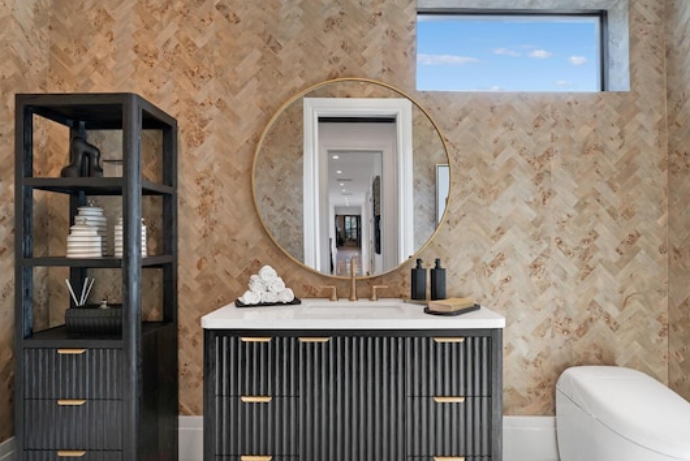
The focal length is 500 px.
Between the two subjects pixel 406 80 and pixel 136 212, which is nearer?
pixel 136 212

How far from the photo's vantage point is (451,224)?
2.60 m

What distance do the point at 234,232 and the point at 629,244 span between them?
2.06m

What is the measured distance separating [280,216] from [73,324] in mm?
1075

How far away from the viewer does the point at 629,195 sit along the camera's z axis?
2582mm

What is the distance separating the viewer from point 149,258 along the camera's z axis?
90.3 inches

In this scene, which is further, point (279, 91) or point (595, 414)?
point (279, 91)

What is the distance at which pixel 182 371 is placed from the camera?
262cm

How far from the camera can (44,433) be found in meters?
2.11

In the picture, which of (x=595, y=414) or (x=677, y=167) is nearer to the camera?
(x=595, y=414)

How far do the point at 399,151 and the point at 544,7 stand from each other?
117 centimetres

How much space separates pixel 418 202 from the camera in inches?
102

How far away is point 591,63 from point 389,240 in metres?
1.56

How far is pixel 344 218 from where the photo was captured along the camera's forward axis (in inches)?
101

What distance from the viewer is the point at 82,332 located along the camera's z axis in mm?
2277

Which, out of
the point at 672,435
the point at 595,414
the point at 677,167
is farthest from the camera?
the point at 677,167

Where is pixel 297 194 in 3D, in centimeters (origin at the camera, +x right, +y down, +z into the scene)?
(-25, -18, 259)

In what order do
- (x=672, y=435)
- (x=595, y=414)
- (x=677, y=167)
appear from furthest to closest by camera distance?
(x=677, y=167) → (x=595, y=414) → (x=672, y=435)

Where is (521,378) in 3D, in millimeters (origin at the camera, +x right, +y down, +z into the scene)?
(929, 778, 2587)

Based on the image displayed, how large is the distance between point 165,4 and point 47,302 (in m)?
1.67

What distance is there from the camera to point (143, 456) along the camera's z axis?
215 cm

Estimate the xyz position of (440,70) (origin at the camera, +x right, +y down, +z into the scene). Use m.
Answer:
(0.54, -0.90, 2.81)

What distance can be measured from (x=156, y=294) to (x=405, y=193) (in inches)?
55.6
